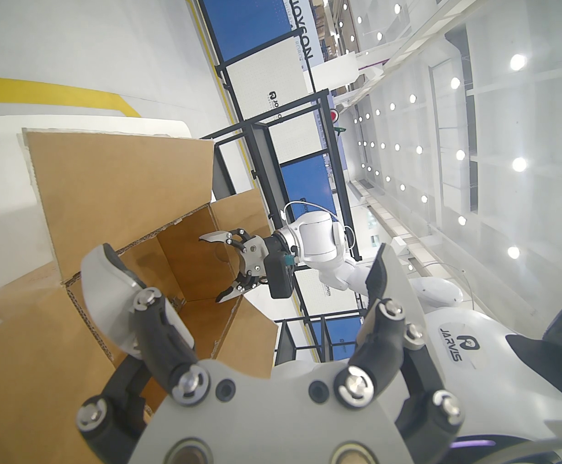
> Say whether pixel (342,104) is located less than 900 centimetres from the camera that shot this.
yes
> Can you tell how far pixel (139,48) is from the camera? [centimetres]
around 143.6 centimetres
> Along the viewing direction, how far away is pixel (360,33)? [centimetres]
around 458.2 centimetres
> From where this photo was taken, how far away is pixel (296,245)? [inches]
around 17.1 inches
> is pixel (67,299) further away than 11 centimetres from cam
yes
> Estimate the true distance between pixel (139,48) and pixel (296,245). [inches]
around 77.0 inches
